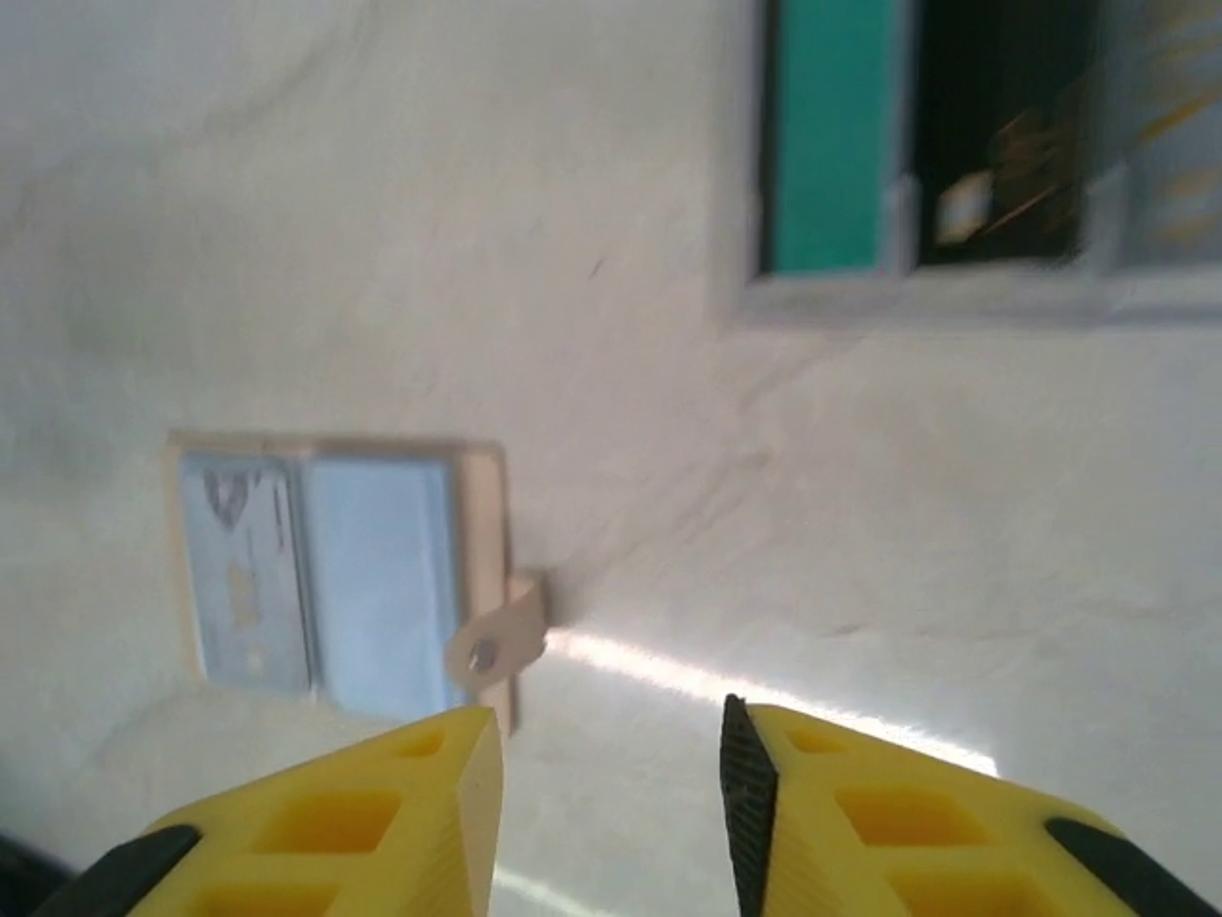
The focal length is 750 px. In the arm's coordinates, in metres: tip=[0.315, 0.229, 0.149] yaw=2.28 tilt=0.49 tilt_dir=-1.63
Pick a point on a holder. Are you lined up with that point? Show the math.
Holder: at (335, 574)
Going straight down, the gripper lands at: (778, 525)
Error right in the picture ≈ -0.158 m
Error up in the picture ≈ -0.027 m
Picture right, in the arm's axes = (cos(yaw), sin(yaw)) = (cos(2.28), sin(2.28)) = (-0.651, 0.759)
Picture up, in the arm's axes = (-sin(yaw), cos(yaw)) = (-0.759, -0.651)
Move = error right × picture right + error up × picture up = -0.158 × (-0.651, 0.759) + (-0.027) × (-0.759, -0.651) = (0.123, -0.102) m
New position = tip + move = (0.315, 0.229) + (0.123, -0.102) = (0.438, 0.127) m
Distance to move = √(0.123² + (-0.102)²) = 0.160 m
Lined up (within 0.02 m)? 0.160 ≥ 0.02, so no
